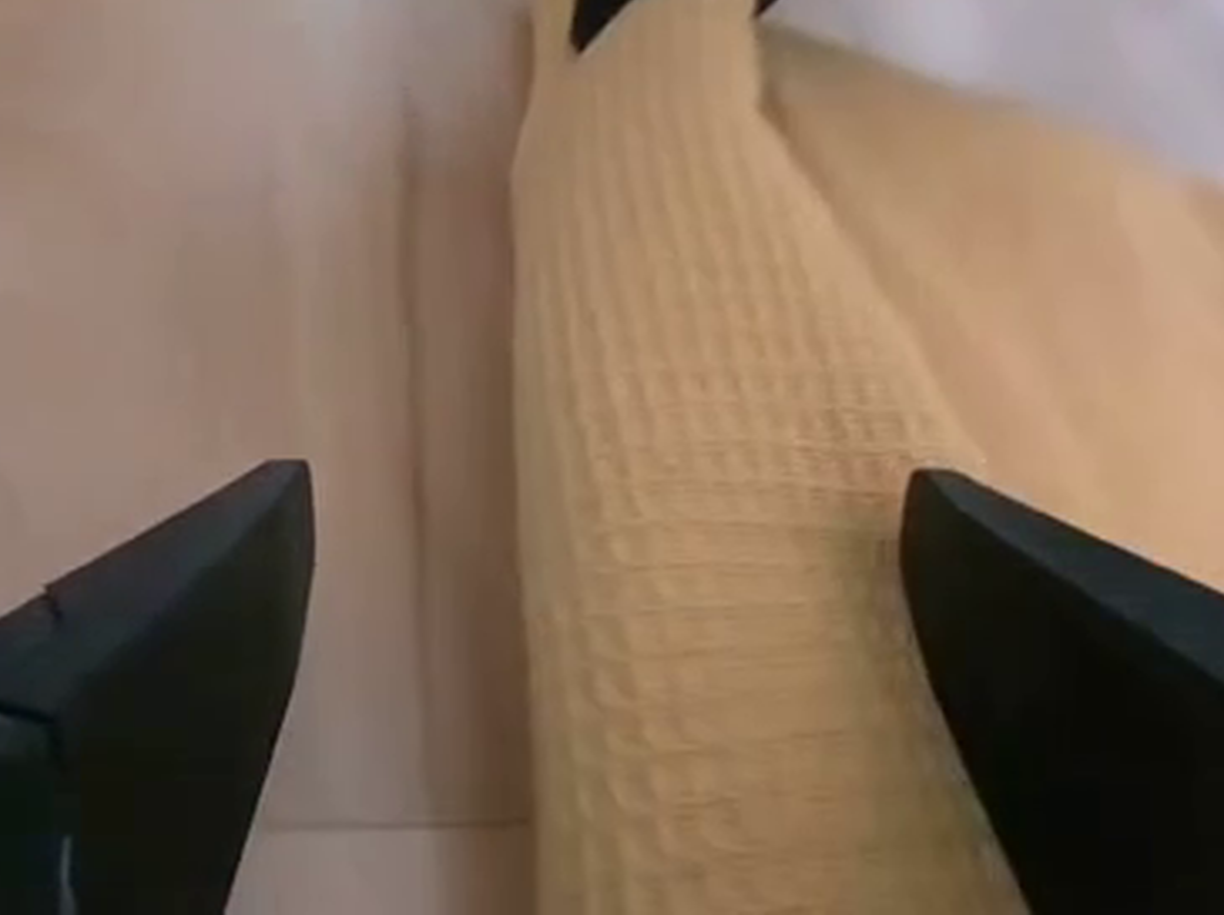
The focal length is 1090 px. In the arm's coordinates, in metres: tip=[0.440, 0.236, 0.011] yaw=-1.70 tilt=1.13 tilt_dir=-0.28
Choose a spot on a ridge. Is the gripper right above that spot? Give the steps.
Ridge: pixel (695, 380)
Spot straight below the gripper: (596, 530)
Offset right in the image ≈ 0.011 m
Offset up in the image ≈ 0.019 m
Image right, in the arm's axes = (cos(yaw), sin(yaw)) = (cos(-1.70), sin(-1.70)) = (-0.129, -0.992)
Image up, in the arm's axes = (-sin(yaw), cos(yaw)) = (0.992, -0.129)
Move = offset right * image right + offset up * image up = 0.011 * (-0.129, -0.992) + 0.019 * (0.992, -0.129) = (0.017, -0.013) m
New position = tip + move = (0.440, 0.236) + (0.017, -0.013) = (0.457, 0.223) m
Distance to move = sqrt(0.017^2 + (-0.013)^2) = 0.021 m
Lined up (within 0.02 m)? 0.021 >= 0.02, so no
